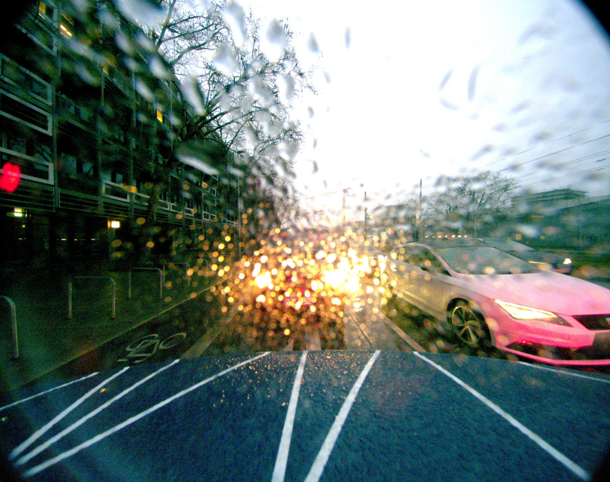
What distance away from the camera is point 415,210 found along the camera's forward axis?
70830 millimetres

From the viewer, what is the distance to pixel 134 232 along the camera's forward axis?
72.4 ft

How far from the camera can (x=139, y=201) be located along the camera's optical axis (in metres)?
18.4

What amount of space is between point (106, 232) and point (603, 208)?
57211 millimetres

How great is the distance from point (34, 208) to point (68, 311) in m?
10.6

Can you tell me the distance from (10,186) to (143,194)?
955 cm

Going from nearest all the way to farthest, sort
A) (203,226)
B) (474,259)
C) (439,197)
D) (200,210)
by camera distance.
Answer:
(474,259), (203,226), (200,210), (439,197)

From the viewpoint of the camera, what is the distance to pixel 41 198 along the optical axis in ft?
37.2

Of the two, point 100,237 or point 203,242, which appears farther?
point 203,242

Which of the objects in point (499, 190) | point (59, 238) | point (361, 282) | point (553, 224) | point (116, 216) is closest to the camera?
point (361, 282)

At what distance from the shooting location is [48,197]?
1070 centimetres

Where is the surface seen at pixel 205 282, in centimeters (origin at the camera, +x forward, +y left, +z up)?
(883, 416, -160)

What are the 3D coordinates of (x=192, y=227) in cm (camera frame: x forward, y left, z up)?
(2774, 1474, 206)

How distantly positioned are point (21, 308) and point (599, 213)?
5409cm

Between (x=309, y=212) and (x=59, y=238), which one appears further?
(x=309, y=212)

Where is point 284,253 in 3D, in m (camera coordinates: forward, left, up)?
(5.53, 0.56, -0.27)

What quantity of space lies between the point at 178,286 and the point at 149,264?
440 centimetres

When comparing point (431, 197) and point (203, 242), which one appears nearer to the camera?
point (203, 242)

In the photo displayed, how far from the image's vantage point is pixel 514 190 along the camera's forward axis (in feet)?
183

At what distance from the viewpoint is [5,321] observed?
14.9 feet

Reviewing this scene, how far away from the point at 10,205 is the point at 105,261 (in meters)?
6.54

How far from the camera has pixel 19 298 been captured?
6.24 m

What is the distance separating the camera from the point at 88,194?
13.9m
